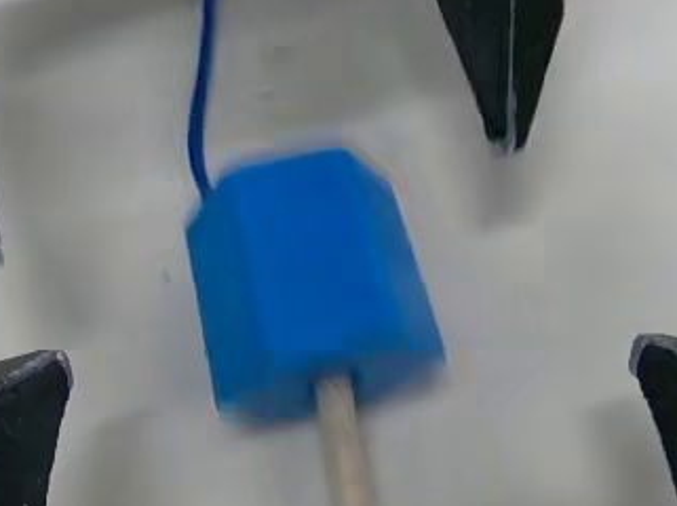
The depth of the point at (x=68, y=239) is 13.7 cm.
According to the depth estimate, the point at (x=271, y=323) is 10.9 cm from the camera.
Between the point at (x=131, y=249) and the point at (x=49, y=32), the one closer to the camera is the point at (x=131, y=249).
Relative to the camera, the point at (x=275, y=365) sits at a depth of 10.6 cm.
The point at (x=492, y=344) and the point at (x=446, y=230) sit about 2.1 cm from each other.
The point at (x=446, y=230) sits 13.8 cm from the camera.
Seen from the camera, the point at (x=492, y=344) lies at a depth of 12.9 cm.
